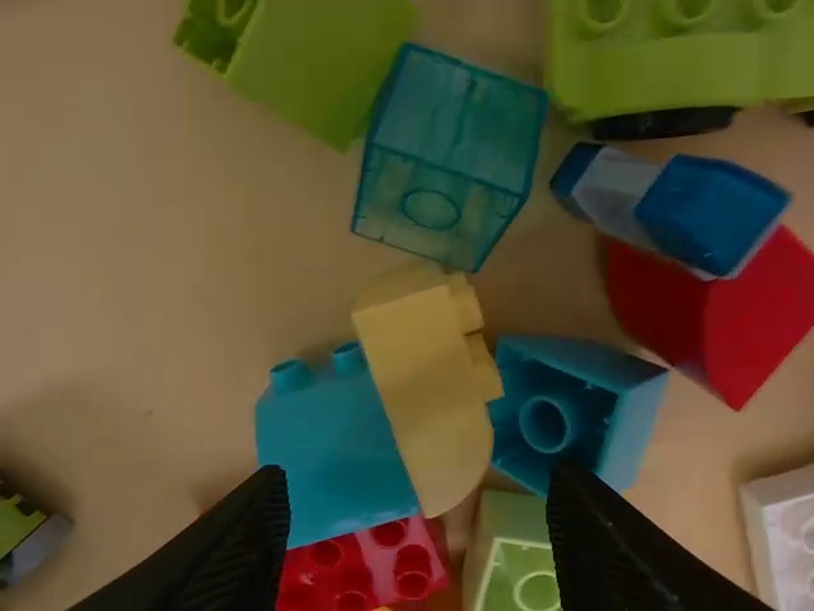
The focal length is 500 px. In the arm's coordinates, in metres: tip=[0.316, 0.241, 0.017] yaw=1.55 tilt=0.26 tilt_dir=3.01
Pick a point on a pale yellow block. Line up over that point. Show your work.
Pale yellow block: at (429, 388)
Where the gripper would land: (418, 465)
Error right in the picture ≈ 0.003 m
Error up in the picture ≈ 0.017 m
Picture right, in the arm's axes = (cos(yaw), sin(yaw)) = (cos(1.55), sin(1.55)) = (0.021, 1.000)
Picture up, in the arm's axes = (-sin(yaw), cos(yaw)) = (-1.000, 0.021)
Move = error right × picture right + error up × picture up = 0.003 × (0.021, 1.000) + 0.017 × (-1.000, 0.021) = (-0.017, 0.003) m
Target = tip + move = (0.316, 0.241) + (-0.017, 0.003) = (0.299, 0.244) m
Length of the move = √((-0.017)² + 0.003²) = 0.017 m
Lined up before moving (within 0.02 m)? 0.017 < 0.02, so yes
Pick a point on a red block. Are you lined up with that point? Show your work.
Red block: at (358, 565)
Where the gripper would land: (418, 465)
Error right in the picture ≈ -0.014 m
Error up in the picture ≈ -0.032 m
Picture right, in the arm's axes = (cos(yaw), sin(yaw)) = (cos(1.55), sin(1.55)) = (0.021, 1.000)
Picture up, in the arm's axes = (-sin(yaw), cos(yaw)) = (-1.000, 0.021)
Move = error right × picture right + error up × picture up = -0.014 × (0.021, 1.000) + (-0.032) × (-1.000, 0.021) = (0.032, -0.015) m
Target = tip + move = (0.316, 0.241) + (0.032, -0.015) = (0.348, 0.226) m
Length of the move = √(0.032² + (-0.015)²) = 0.035 m
Lined up (within 0.02 m)? 0.035 ≥ 0.02, so no
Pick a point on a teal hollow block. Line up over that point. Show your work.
Teal hollow block: at (572, 407)
Where the gripper would land: (418, 465)
Error right in the picture ≈ 0.036 m
Error up in the picture ≈ 0.009 m
Picture right, in the arm's axes = (cos(yaw), sin(yaw)) = (cos(1.55), sin(1.55)) = (0.021, 1.000)
Picture up, in the arm's axes = (-sin(yaw), cos(yaw)) = (-1.000, 0.021)
Move = error right × picture right + error up × picture up = 0.036 × (0.021, 1.000) + 0.009 × (-1.000, 0.021) = (-0.008, 0.036) m
Target = tip + move = (0.316, 0.241) + (-0.008, 0.036) = (0.308, 0.277) m
Length of the move = √((-0.008)² + 0.036²) = 0.037 m
Lined up before moving (within 0.02 m)? 0.037 ≥ 0.02, so no
